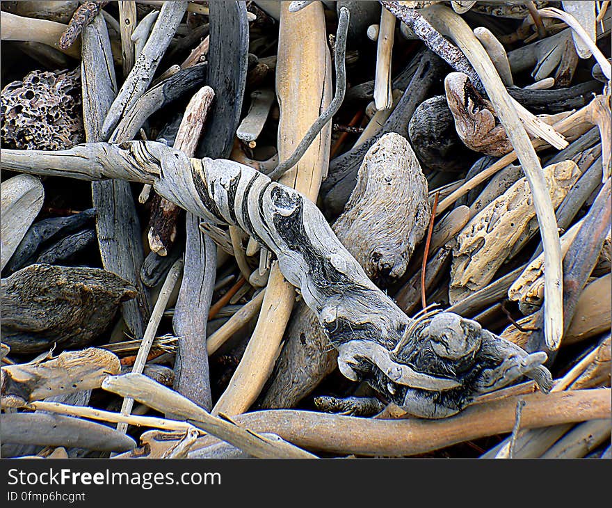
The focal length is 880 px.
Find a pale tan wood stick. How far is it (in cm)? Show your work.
Location: (524, 158)
Endpoints: (446, 8), (558, 347)
Size in the image = √((558 − 446)² + (347 − 8)²) = 357 px
Physical size ≈ 26.0 cm
Distance = focal length × physical size ÷ size in the image = 880 × 26.0 ÷ 357 = 64.1 cm
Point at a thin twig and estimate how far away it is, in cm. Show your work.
Location: (151, 332)
Endpoints: (117, 429), (178, 259)
Size in the image = √((178 − 117)² + (429 − 259)²) = 181 px
Physical size ≈ 14.0 cm
Distance = focal length × physical size ÷ size in the image = 880 × 14.0 ÷ 181 = 68.1 cm
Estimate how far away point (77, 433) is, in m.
0.59
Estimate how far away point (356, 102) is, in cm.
78.6
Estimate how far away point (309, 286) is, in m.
0.63
